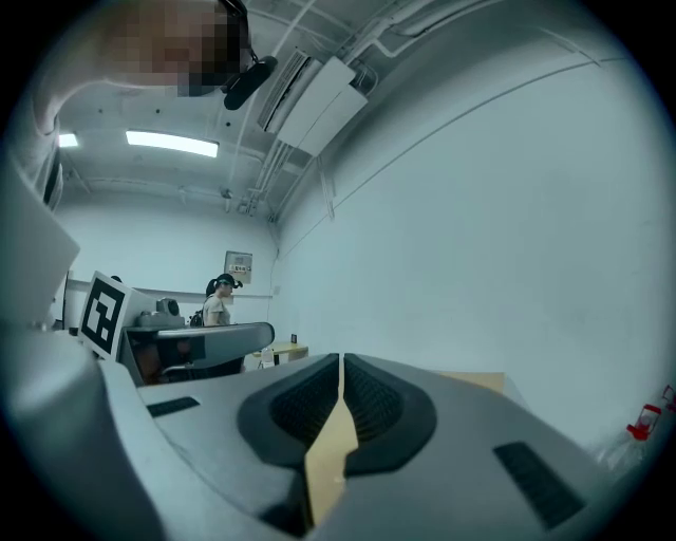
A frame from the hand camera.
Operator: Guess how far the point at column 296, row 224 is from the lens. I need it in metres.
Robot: 2.42 m.
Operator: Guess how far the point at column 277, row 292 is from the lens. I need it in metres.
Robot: 2.80 m.
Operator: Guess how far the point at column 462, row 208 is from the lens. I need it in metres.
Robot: 0.69 m.
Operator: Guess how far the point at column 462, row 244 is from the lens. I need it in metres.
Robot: 0.69 m.
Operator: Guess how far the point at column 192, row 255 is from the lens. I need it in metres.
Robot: 2.14 m.
